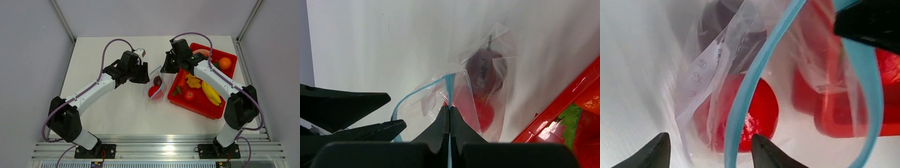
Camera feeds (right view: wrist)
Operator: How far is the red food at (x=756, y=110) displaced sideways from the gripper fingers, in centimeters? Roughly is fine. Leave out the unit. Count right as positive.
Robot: 3
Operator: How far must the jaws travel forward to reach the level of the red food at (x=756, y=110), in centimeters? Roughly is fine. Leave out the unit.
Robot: 7
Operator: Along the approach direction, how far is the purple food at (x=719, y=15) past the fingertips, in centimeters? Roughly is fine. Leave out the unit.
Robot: 18
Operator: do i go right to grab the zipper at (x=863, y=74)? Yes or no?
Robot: yes
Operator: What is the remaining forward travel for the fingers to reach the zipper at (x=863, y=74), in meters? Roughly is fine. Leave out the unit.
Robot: 0.03
